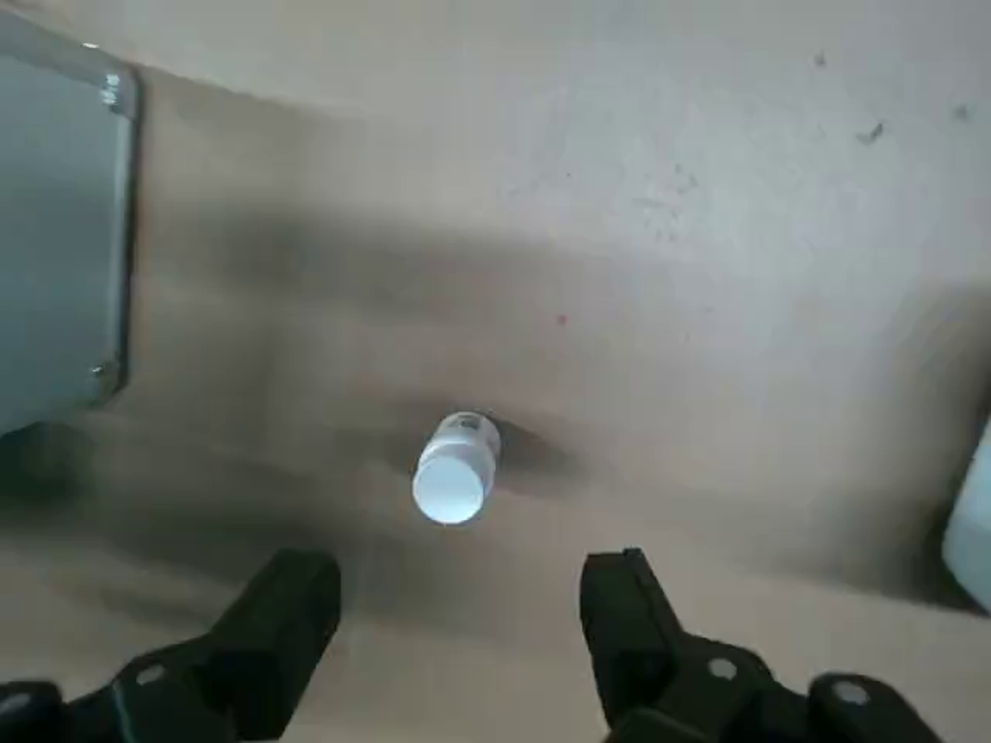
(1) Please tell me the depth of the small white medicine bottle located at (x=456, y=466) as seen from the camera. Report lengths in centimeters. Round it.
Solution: It's 24 cm away.
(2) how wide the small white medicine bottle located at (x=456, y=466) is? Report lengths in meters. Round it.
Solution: About 0.03 m, judging by the image.
